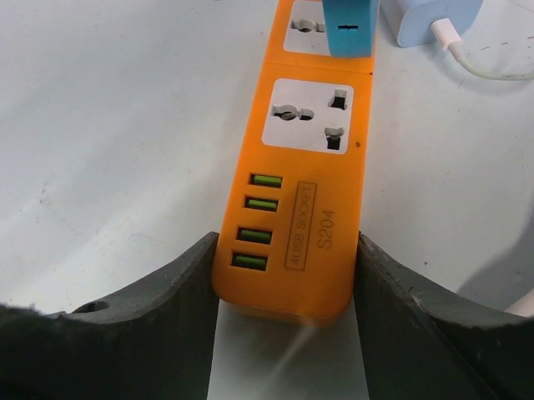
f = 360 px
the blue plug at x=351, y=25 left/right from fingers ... 0.024 metres right
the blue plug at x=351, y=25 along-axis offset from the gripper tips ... 0.055 metres
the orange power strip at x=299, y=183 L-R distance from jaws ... 0.004 metres right
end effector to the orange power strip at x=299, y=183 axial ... 0.007 metres
